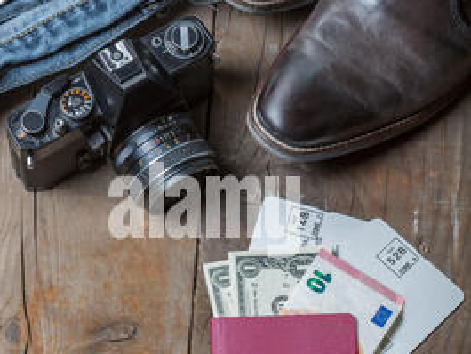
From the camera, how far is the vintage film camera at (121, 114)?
866 mm
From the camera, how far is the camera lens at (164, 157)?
875 mm
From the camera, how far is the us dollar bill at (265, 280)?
914 mm
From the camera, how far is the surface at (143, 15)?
947 mm
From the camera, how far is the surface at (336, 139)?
912 mm
